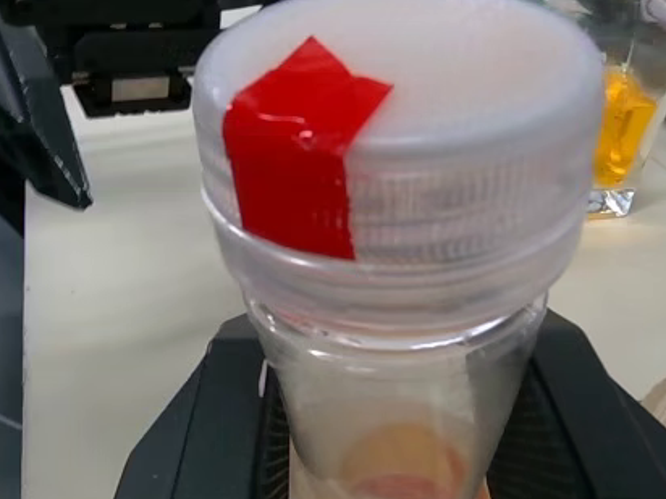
Operator: Point <608, 34>: more than 420 mm from the lens or not?
Robot: No
Operator: What distance is point <611, 178> from the camera at? Tell me briefly.
Robot: I'd say 356 mm.
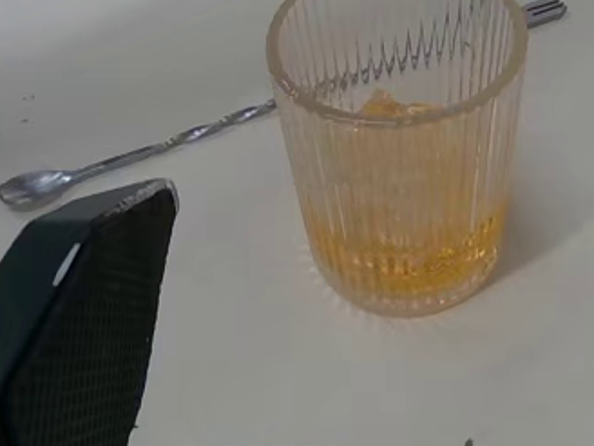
Operator: Point <299, 37>: more than 100 mm from the lens or not?
Robot: Yes
Operator: What distance is point <305, 46> from the camera at? Tell me briefly.
Robot: I'd say 198 mm.
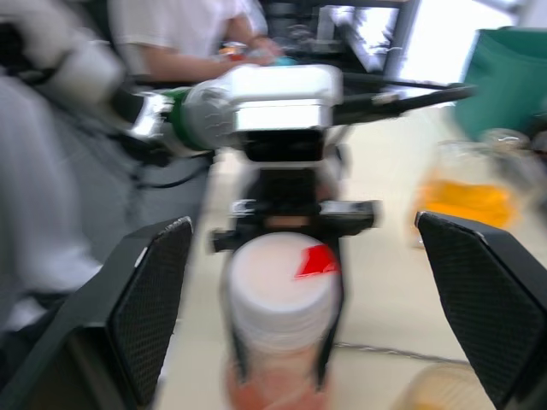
Operator: Point <520, 245>: more than 40 mm from the lens or not?
Robot: Yes
Operator: What distance is point <208, 220> from the camera at? Tell me briefly.
Robot: I'd say 394 mm.
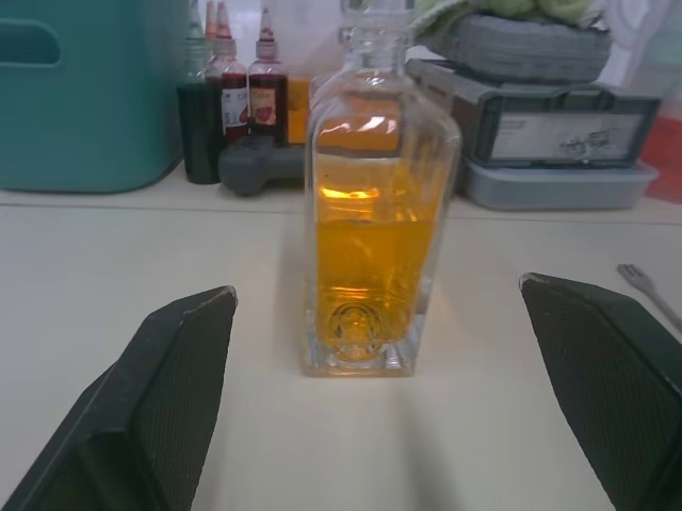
Operator: Point <270, 40>: more than 800 mm from the lens or not?
Robot: No
Operator: What distance is point <74, 200> from the camera at? Tell me briefly.
Robot: I'd say 338 mm.
